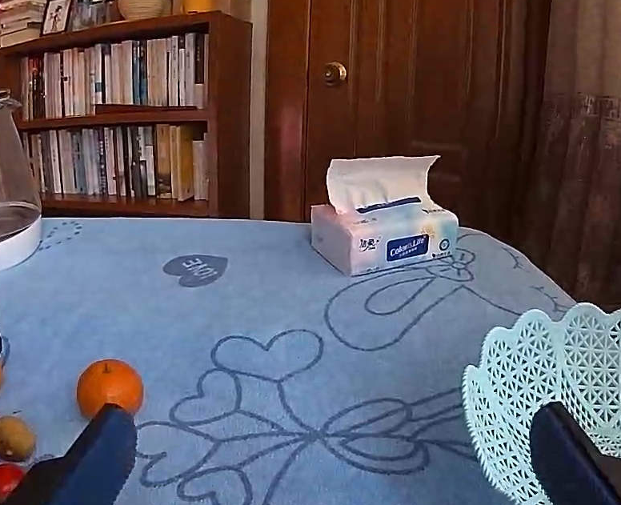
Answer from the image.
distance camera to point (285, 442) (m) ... 0.25
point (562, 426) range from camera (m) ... 0.09
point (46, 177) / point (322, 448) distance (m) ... 1.57
